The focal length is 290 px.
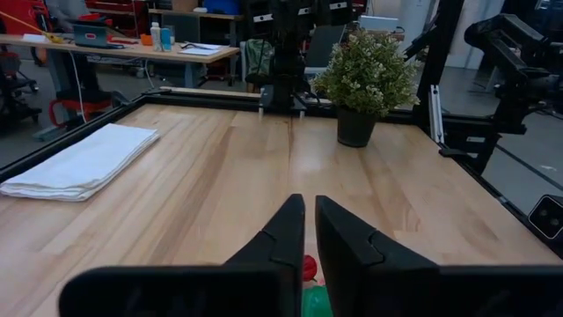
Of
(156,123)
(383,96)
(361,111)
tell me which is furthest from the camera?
(156,123)

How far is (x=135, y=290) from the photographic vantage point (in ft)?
0.116

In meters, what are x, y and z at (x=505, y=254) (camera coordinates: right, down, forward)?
(0.274, 0.114, 0.347)

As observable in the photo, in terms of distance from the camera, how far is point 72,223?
1.104 ft

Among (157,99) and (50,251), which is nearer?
(50,251)

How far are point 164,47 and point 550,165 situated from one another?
11.009ft

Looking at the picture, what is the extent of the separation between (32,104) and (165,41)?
1.830 meters

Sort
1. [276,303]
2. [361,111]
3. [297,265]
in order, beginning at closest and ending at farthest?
1. [276,303]
2. [297,265]
3. [361,111]

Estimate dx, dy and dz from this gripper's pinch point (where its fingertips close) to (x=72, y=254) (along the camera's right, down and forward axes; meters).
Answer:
(-0.233, 0.079, 0.187)

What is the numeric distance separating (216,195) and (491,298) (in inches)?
15.57

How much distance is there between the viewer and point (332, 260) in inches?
3.24

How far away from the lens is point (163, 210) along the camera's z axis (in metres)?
0.372

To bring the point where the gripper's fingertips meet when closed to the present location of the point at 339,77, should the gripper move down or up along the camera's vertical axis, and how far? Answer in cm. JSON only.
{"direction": "up", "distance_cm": 17.3}

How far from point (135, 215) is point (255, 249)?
34.8 centimetres

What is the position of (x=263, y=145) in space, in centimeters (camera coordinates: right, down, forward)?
(-4.1, -3.1, 57.8)

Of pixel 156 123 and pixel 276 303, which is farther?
pixel 156 123

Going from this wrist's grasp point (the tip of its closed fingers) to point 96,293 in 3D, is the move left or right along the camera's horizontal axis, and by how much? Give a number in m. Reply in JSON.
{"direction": "left", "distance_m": 0.034}

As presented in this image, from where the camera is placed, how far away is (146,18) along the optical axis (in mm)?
3387

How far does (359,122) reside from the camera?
581 mm

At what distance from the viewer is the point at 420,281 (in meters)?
0.040

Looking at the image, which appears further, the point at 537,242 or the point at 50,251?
the point at 537,242

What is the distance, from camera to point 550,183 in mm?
2192

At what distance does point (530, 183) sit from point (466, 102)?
160.5 cm

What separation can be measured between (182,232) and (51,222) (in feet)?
0.515

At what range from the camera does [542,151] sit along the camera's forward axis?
2.738m

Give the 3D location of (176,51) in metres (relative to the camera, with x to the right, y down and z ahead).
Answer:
(-0.764, -0.780, 2.016)

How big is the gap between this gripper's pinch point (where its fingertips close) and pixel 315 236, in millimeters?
254
